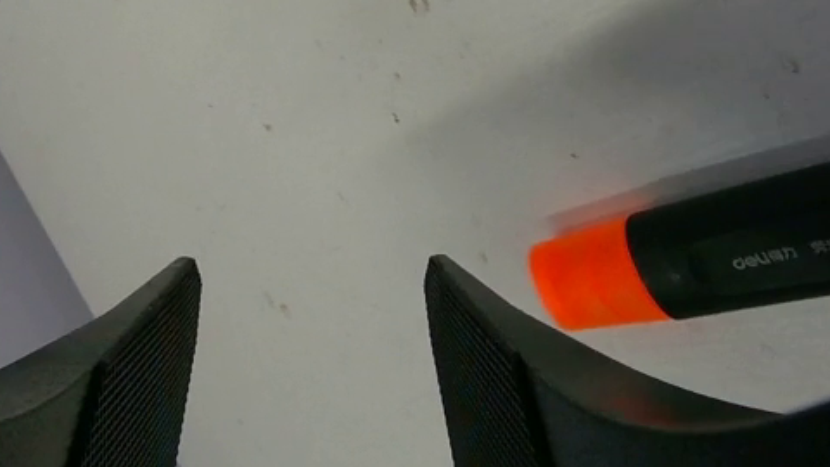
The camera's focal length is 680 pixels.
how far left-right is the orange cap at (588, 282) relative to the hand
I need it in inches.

Something like 2.7 inches right.

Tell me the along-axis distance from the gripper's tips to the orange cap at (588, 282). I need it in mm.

The orange cap at (588, 282) is 5 millimetres ahead.

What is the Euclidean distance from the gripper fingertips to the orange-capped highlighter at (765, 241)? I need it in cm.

Something like 9.2 centimetres.

